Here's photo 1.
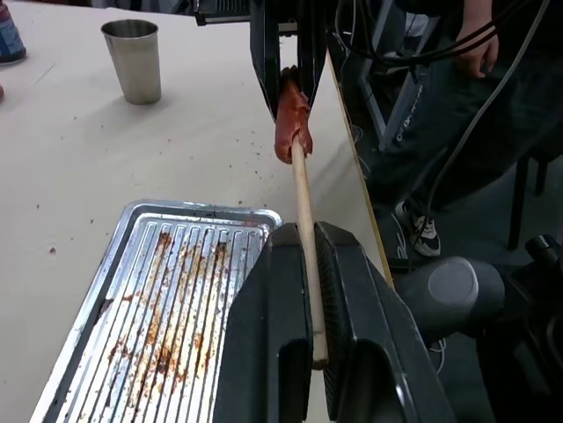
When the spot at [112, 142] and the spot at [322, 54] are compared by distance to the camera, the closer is the spot at [322, 54].
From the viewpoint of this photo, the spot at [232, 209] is thirty-one centimetres away.
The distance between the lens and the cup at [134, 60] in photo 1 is thirty-nine centimetres.
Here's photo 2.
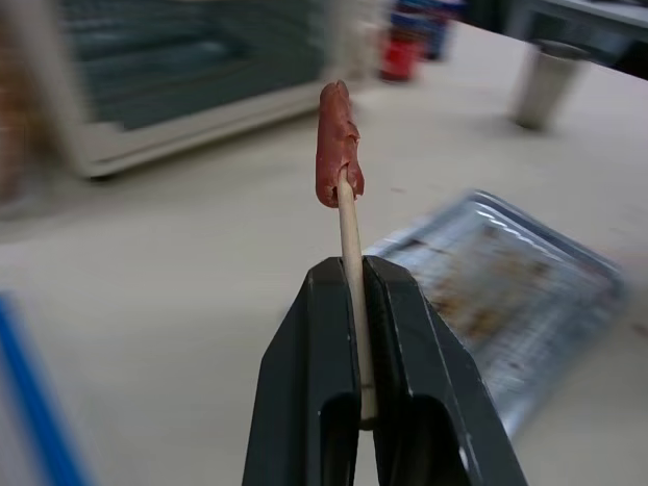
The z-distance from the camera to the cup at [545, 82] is forty-five centimetres.
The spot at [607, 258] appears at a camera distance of thirty-one centimetres.
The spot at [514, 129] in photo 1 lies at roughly eighty-nine centimetres from the camera.
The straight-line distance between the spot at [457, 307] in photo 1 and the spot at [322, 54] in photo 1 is thirty-four centimetres.
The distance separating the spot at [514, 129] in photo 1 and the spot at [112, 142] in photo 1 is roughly ninety-five centimetres.
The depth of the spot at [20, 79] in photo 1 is forty-five centimetres.
